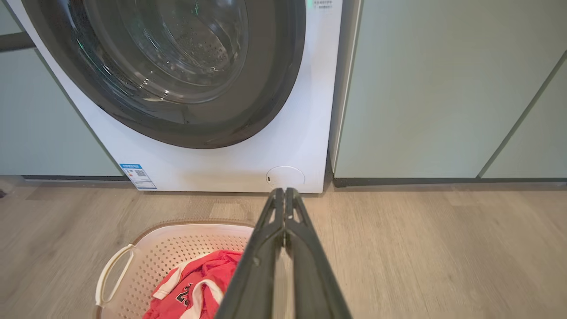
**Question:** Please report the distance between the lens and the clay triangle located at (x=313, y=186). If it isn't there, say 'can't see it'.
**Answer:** can't see it

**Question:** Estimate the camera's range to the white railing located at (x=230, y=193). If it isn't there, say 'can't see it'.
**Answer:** can't see it

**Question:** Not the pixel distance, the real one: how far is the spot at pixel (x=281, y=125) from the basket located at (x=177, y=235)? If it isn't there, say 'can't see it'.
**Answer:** approximately 13.4 inches

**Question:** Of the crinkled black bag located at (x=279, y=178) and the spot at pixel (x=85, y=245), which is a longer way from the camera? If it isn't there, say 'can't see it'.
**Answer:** can't see it

